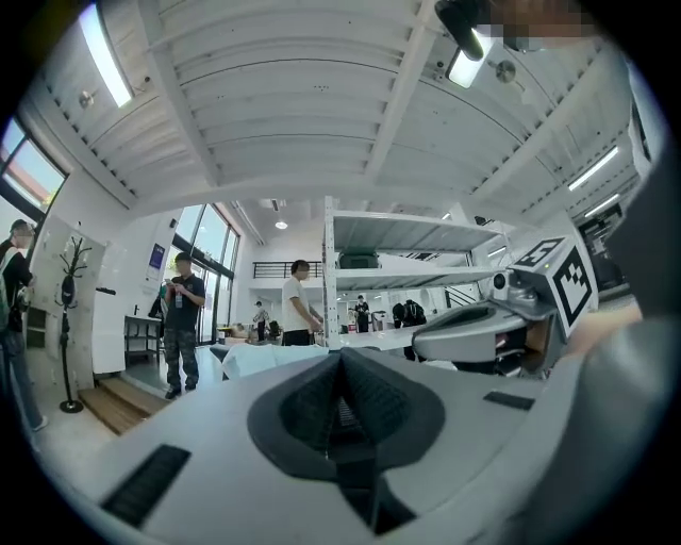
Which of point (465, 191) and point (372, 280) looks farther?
point (465, 191)

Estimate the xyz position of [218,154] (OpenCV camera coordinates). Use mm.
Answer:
(-1403, -1333, 1374)

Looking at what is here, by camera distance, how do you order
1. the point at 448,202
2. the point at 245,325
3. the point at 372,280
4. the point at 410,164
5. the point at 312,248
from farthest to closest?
1. the point at 312,248
2. the point at 245,325
3. the point at 448,202
4. the point at 410,164
5. the point at 372,280

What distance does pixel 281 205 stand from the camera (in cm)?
613.5

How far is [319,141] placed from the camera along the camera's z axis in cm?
145.2

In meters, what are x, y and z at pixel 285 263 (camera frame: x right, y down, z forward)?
(-2.512, -0.268, 7.341)

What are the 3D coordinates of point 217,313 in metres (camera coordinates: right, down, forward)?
(-4.238, 1.551, 4.734)

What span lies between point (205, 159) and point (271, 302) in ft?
23.556

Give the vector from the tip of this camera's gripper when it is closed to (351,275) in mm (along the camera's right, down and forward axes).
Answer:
(65, -18, 826)

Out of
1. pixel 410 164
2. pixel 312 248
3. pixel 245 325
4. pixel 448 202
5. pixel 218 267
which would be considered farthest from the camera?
pixel 312 248

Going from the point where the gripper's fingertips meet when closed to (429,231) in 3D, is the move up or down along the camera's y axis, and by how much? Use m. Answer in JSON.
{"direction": "up", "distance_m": 0.396}

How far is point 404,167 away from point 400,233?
1.168 meters

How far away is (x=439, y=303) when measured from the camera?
378.8 cm

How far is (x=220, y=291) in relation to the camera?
5.049 m

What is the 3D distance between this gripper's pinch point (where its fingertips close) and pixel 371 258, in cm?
108.4

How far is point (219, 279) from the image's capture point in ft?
16.188

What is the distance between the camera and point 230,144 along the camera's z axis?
1293mm

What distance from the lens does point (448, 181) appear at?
6.562 feet

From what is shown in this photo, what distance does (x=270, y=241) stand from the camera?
7.554 metres

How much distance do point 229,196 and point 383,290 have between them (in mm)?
2196

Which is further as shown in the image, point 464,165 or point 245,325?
point 245,325

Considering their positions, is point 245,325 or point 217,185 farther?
point 245,325

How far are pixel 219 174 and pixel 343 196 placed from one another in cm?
162.8

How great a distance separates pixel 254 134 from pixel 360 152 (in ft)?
3.850

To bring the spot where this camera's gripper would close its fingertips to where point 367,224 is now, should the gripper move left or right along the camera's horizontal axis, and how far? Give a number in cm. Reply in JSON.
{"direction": "right", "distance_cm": 20.9}

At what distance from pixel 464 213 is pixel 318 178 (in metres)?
2.130

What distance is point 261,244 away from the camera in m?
7.441
